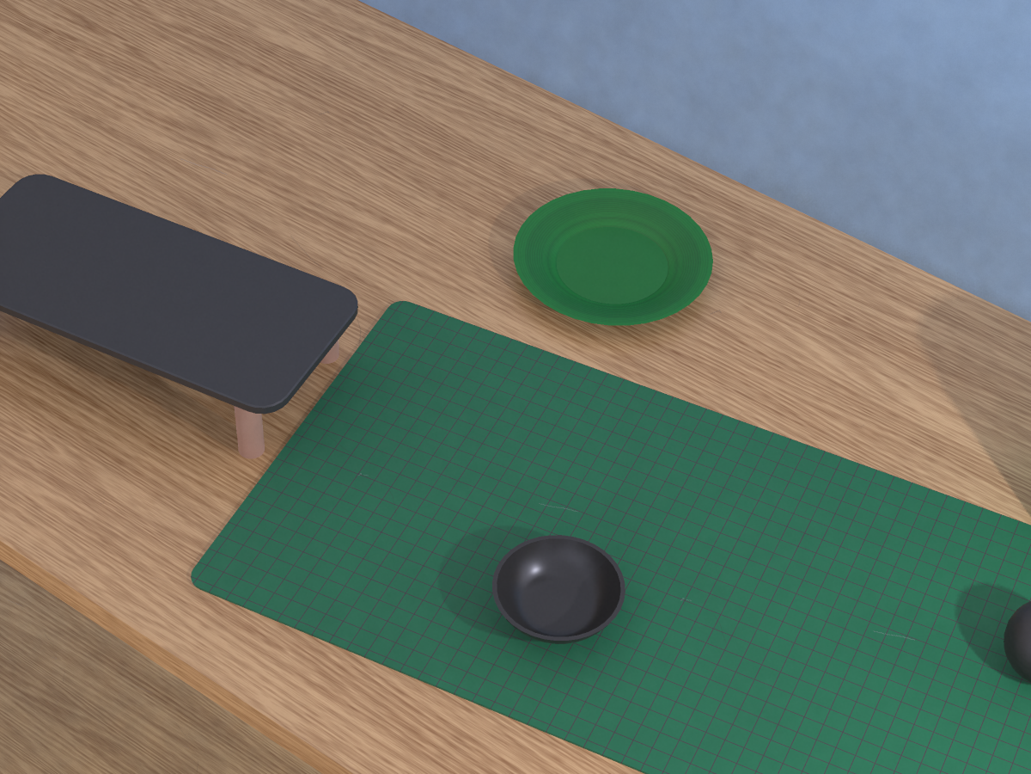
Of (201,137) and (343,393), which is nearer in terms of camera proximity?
(343,393)

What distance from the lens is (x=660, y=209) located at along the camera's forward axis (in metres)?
1.652

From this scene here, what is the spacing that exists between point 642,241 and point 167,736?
835mm

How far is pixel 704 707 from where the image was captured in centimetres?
134.6

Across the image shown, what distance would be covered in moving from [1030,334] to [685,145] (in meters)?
0.619

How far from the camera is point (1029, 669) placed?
1.336 m

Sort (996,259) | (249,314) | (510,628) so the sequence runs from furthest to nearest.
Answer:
(996,259) > (249,314) > (510,628)

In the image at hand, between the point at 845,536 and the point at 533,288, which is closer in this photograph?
the point at 845,536

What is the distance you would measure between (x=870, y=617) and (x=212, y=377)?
47.1 cm

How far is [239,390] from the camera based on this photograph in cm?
143.9

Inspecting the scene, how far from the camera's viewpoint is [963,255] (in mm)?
1992

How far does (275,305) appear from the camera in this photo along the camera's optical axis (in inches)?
58.90

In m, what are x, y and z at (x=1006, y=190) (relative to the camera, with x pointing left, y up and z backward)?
(-0.443, 0.177, -1.913)

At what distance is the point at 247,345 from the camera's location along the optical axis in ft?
4.818

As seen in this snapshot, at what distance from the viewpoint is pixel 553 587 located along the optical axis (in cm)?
140.3

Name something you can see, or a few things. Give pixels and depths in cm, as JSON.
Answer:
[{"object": "bowl", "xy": [558, 588], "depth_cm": 140.3}]

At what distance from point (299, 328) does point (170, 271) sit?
110 mm

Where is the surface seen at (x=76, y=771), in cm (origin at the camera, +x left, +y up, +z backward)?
(44.2, -38.6, -213.0)
